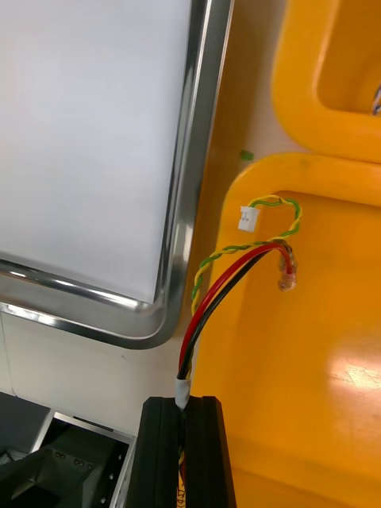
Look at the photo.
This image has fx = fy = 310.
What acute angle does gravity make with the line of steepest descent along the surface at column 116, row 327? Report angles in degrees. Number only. 15
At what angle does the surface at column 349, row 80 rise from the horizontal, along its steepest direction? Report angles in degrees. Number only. 1
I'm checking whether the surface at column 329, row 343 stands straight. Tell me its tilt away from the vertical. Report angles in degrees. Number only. 90
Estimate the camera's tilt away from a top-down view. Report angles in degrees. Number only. 26
